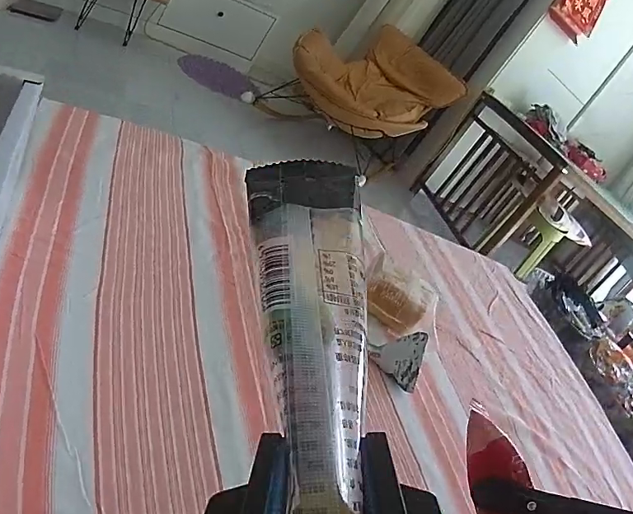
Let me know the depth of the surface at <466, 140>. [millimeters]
Approx. 2575 millimeters.

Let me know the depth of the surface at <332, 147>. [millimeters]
Approx. 2601 millimeters.

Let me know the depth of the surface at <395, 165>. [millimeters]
Approx. 2854 millimeters.

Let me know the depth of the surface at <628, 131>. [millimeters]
Approx. 2940 millimeters.

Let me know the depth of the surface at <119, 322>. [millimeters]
Approx. 355 millimeters.

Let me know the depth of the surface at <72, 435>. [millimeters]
Approx. 266 millimeters.

